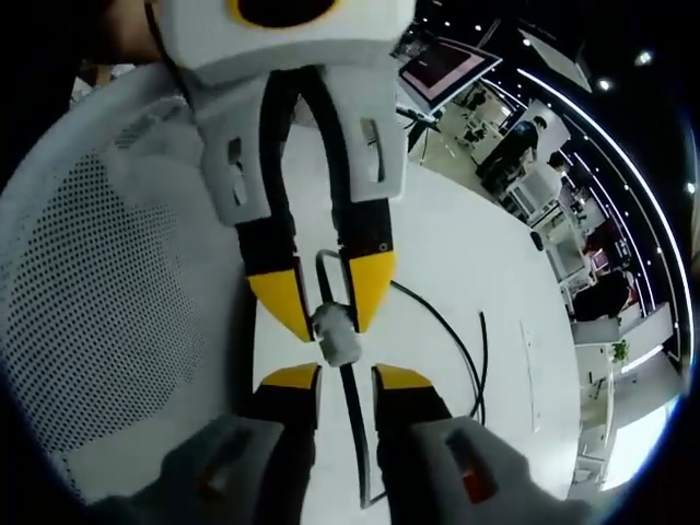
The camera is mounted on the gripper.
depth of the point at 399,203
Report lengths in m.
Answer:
around 0.438 meters
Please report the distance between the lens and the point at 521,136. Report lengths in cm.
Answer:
around 218.2 centimeters
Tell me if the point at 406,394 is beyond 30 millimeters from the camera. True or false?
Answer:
true
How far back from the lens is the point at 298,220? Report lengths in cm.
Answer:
around 31.9 centimeters
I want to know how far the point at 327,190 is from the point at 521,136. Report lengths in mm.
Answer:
around 3485 millimeters
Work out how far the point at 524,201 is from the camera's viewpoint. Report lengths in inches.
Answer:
around 79.4 inches
